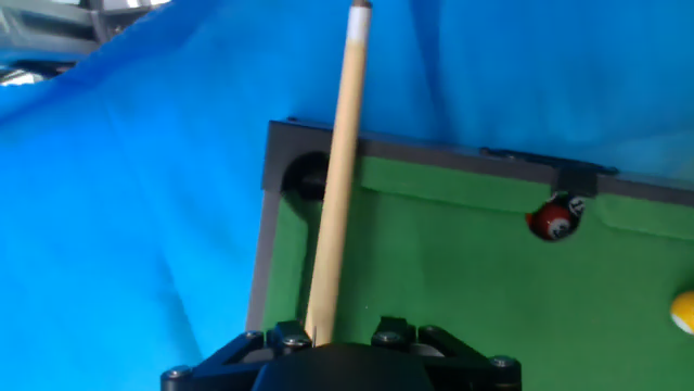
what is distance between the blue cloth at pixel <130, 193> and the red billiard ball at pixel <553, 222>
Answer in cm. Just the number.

28.8

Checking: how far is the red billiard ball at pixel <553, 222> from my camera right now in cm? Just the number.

32.0

